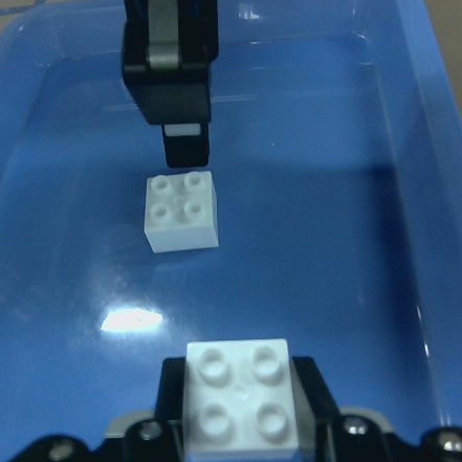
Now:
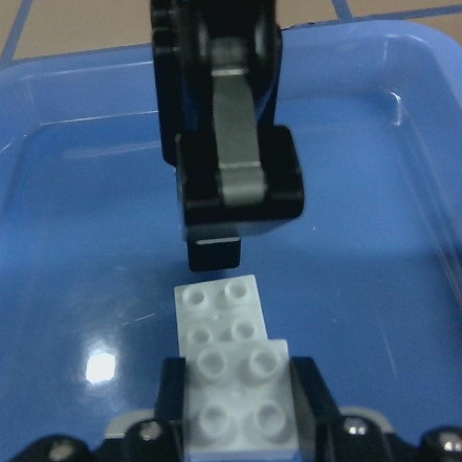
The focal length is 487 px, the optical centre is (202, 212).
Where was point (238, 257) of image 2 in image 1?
[206, 161]
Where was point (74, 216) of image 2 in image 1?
[82, 129]
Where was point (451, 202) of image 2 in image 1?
[392, 127]
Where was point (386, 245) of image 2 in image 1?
[331, 159]
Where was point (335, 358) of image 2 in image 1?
[272, 240]
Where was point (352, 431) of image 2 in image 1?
on the gripper
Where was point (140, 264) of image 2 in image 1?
[130, 167]
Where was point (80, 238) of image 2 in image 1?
[85, 146]
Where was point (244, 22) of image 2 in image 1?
moved
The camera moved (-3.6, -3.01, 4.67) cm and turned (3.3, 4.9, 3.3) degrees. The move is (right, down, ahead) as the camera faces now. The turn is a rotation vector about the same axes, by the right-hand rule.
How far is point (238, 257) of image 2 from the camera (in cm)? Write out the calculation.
In image 1: (206, 161)
Lens distortion: small
Corrected for the turn = (206, 161) rotated by (-3.3, -4.9, -3.3) degrees = (162, 190)
Parallax in x = 162 - 238 = -76 px
Pixels from centre = 162 - 202 = -40 px
Depth = (focal length * move right - pixels from centre * move ahead) / parallax = (487 * (-3.6) - (-40) * 4.67) / (-76) = (-1753.2 - (-186.8)) / (-76) = -1566.4 / (-76) = 20.6 cm
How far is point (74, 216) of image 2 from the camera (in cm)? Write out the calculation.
In image 1: (82, 129)
Lens distortion: small
Corrected for the turn = (82, 129) rotated by (-3.3, -4.9, -3.3) degrees = (34, 164)
Parallax in y = 164 - 216 = -52 px
Pixels from centre = 164 - 212 = -48 px
Depth = (focal length * move down - pixels from centre * move ahead) / parallax = (487 * (-3.01) - (-48) * 4.67) / (-52) = (-1465.87 - (-224.16)) / (-52) = -1241.71 / (-52) = 23.9 cm
